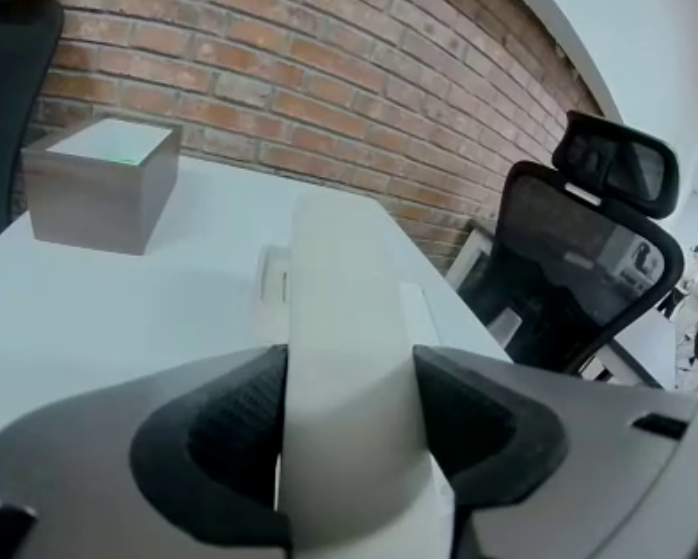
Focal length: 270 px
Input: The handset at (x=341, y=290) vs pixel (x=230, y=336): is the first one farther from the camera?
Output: nope
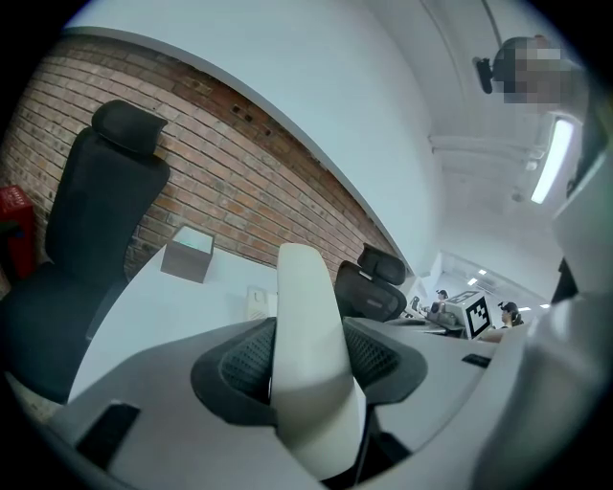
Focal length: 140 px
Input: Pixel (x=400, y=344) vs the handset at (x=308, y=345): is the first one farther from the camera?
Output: nope
